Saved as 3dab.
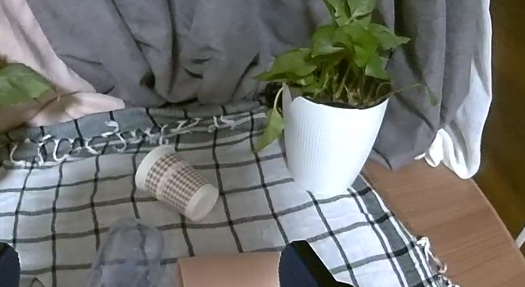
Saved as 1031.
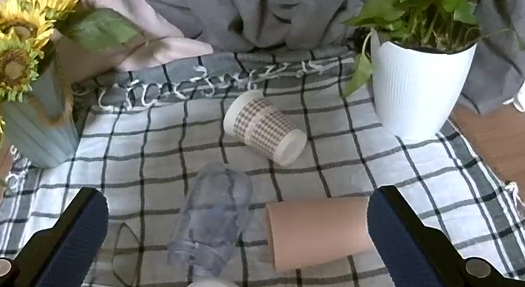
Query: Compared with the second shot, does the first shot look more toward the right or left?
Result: right
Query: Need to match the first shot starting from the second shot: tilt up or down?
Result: up
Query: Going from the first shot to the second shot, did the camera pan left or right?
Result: left
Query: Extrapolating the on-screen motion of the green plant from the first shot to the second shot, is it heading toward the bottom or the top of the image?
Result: the top
